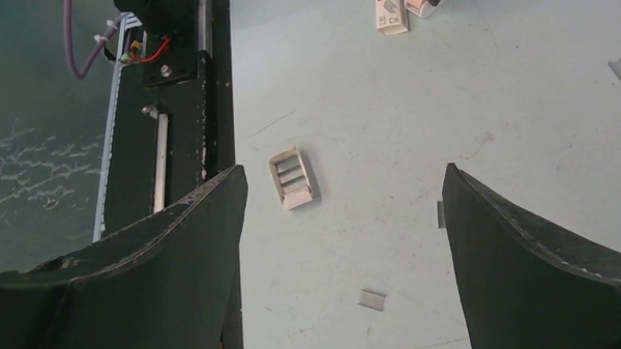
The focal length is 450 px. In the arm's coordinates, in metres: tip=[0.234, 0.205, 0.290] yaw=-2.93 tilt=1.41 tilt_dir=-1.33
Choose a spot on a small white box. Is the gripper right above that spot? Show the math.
Small white box: pixel (391, 18)
Going straight down, the gripper lands at: (401, 303)
Error right in the picture ≈ 0.009 m (as if seen from straight overhead; perspective puts the point's pixel left of the landing spot)
Error up in the picture ≈ 0.309 m
Picture right, in the arm's axes = (cos(yaw), sin(yaw)) = (cos(-2.93), sin(-2.93)) = (-0.978, -0.210)
Picture up, in the arm's axes = (-sin(yaw), cos(yaw)) = (0.210, -0.978)
Move = error right × picture right + error up × picture up = 0.009 × (-0.978, -0.210) + 0.309 × (0.210, -0.978) = (0.056, -0.304) m
New position = tip + move = (0.234, 0.205) + (0.056, -0.304) = (0.290, -0.099) m
Distance to move = √(0.056² + (-0.304)²) = 0.309 m
Lined up (within 0.02 m)? 0.309 ≥ 0.02, so no
